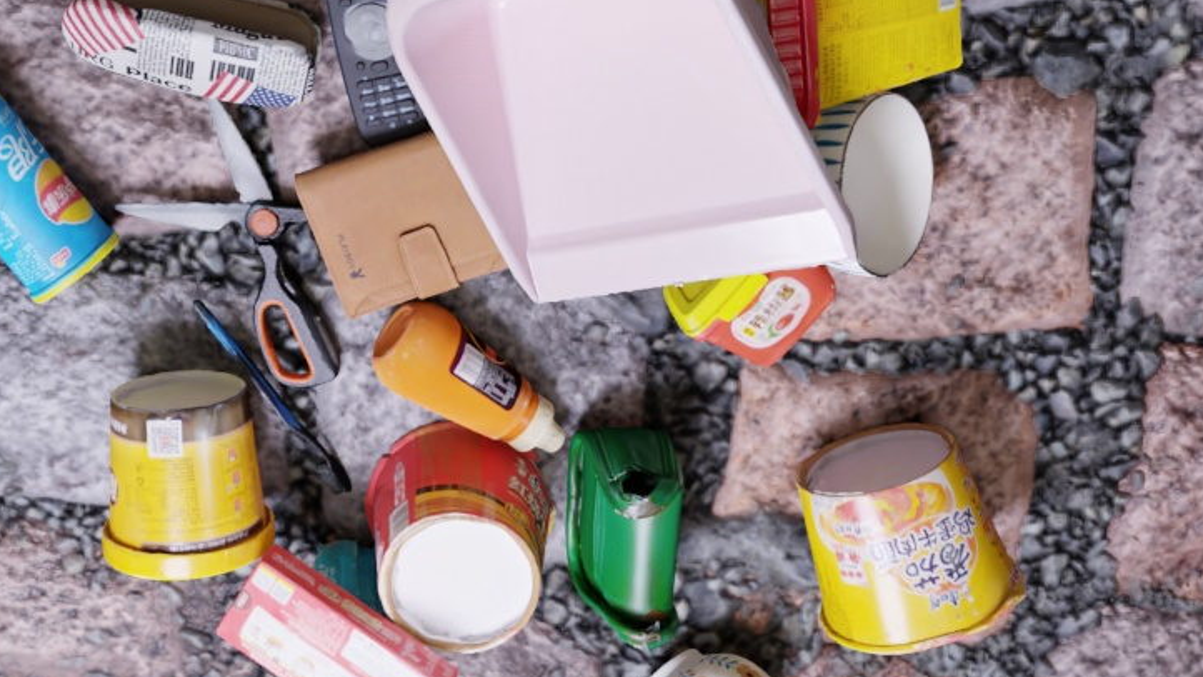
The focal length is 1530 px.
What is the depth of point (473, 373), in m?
1.017
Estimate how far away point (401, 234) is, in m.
0.989
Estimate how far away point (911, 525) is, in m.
0.980
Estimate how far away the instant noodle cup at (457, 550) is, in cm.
106.0
